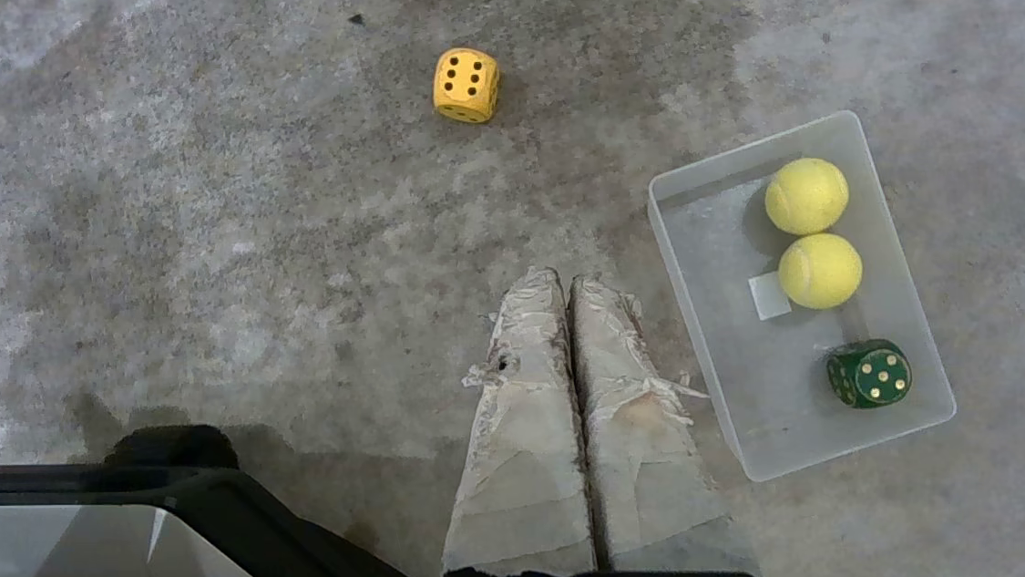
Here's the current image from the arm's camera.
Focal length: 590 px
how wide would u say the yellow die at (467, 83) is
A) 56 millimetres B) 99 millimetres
A) 56 millimetres
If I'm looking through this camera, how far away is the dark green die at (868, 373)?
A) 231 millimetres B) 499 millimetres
B) 499 millimetres
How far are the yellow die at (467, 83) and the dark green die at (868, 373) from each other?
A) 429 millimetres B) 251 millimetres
A) 429 millimetres
